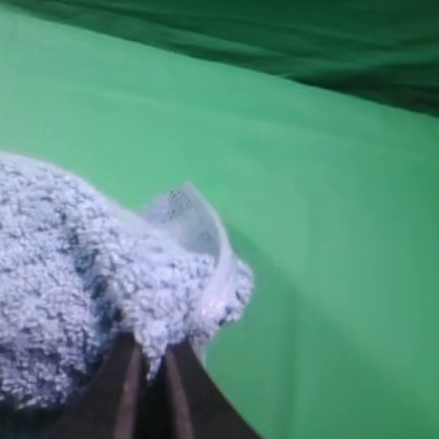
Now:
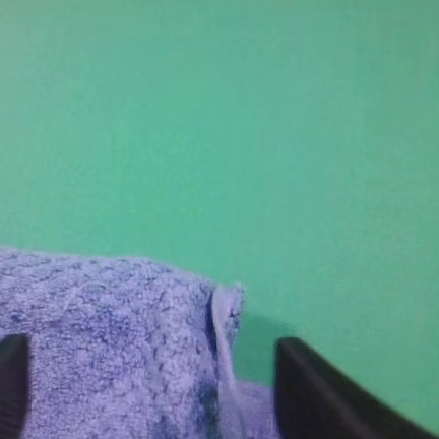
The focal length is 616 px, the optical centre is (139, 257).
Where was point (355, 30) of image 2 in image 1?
[272, 206]
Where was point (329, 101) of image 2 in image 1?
[252, 250]
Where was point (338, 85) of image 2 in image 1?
[259, 241]
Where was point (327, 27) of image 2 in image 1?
[254, 203]
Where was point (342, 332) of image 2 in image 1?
[251, 402]
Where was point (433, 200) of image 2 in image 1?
[316, 319]
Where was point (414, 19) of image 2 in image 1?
[311, 200]
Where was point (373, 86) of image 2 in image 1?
[281, 243]
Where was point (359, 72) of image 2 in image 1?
[273, 233]
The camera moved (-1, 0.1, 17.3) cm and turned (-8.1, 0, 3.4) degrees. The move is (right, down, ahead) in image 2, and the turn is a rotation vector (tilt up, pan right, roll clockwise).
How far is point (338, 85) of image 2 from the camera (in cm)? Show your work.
Same point in image 1: (259, 241)
Lens distortion: small
Without the rotation = (259, 241) rotated by (8.1, 0, -3.4) degrees = (257, 146)
Parallax in x = 257 - 338 = -81 px
Pixels from centre = 257 - 139 = 118 px
Depth = (focal length * move right - pixels from centre * move ahead) / parallax = (616 * (-1) - 118 * 17.3) / (-81) = (-616 - 2041.4) / (-81) = -2657.4 / (-81) = 32.8 cm
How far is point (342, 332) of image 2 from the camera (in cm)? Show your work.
Same point in image 1: (251, 402)
Lens distortion: small
Without the rotation = (251, 402) rotated by (8.1, 0, -3.4) degrees = (254, 306)
Parallax in x = 254 - 342 = -88 px
Pixels from centre = 254 - 139 = 115 px
Depth = (focal length * move right - pixels from centre * move ahead) / parallax = (616 * (-1) - 115 * 17.3) / (-88) = (-616 - 1989.5) / (-88) = -2605.5 / (-88) = 29.6 cm
